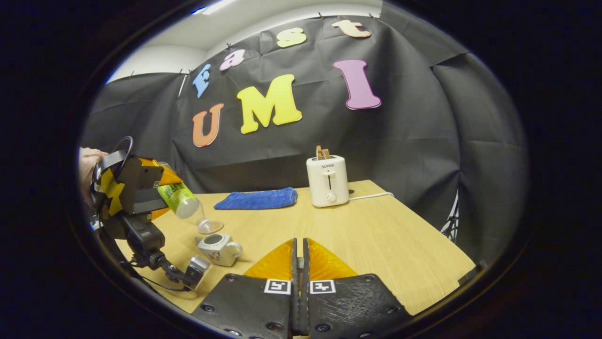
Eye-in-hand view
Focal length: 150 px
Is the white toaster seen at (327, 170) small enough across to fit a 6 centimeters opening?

Nope

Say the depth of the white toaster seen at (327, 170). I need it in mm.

It's about 449 millimeters away.

